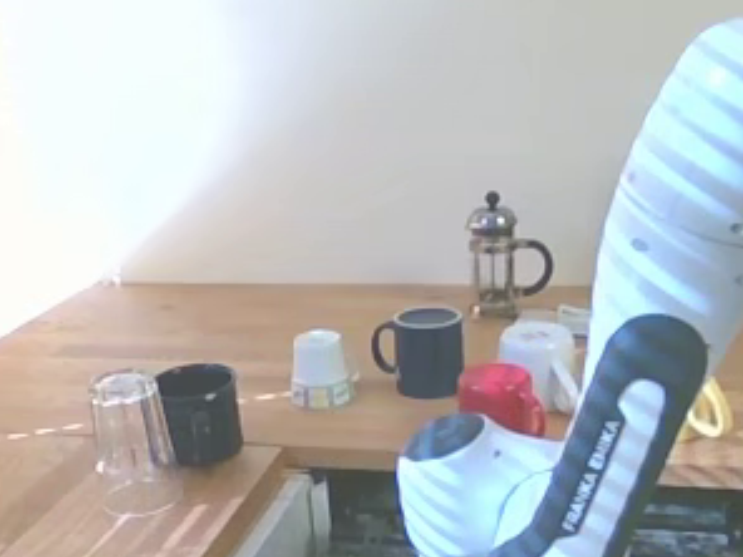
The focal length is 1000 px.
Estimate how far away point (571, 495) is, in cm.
63.6
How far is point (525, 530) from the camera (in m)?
0.676
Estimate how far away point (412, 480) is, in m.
0.757
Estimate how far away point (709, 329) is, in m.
0.598
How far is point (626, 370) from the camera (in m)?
0.600
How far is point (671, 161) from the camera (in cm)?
57.7
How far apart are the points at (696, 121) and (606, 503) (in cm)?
23.4
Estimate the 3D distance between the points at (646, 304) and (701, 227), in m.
0.054
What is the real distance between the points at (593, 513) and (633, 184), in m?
0.205
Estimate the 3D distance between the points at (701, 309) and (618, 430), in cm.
8.7
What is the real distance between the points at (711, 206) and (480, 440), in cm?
24.9
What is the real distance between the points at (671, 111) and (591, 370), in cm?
15.9
